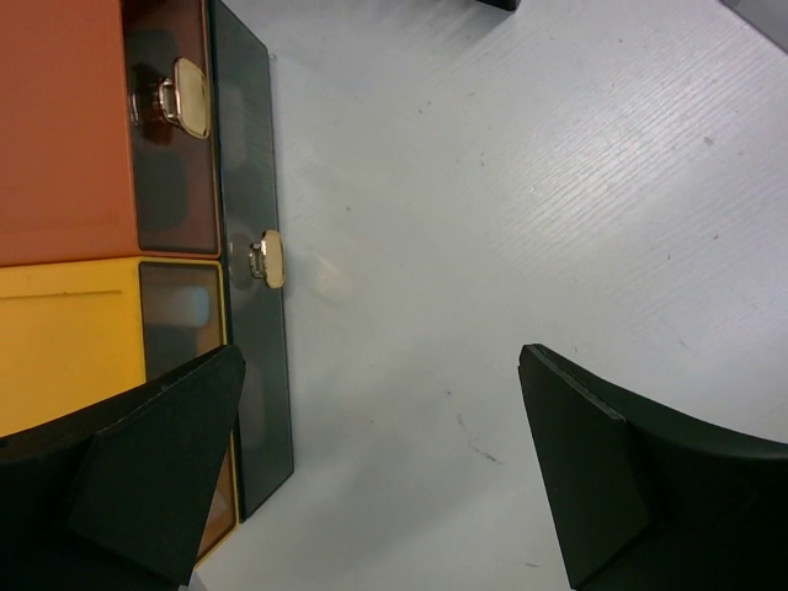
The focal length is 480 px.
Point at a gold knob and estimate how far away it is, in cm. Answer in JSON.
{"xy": [266, 253], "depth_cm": 31.3}
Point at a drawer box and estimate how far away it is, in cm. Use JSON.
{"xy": [107, 147], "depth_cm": 22.0}
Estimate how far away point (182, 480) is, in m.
0.110
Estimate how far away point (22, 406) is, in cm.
23.7
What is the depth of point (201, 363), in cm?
12.4
